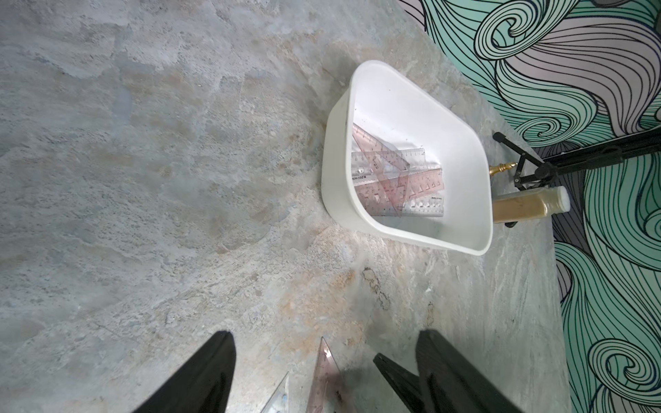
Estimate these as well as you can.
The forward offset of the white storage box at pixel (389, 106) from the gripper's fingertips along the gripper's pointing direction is 24 centimetres.
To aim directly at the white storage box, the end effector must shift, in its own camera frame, up.
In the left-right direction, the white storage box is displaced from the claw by 8 centimetres right.
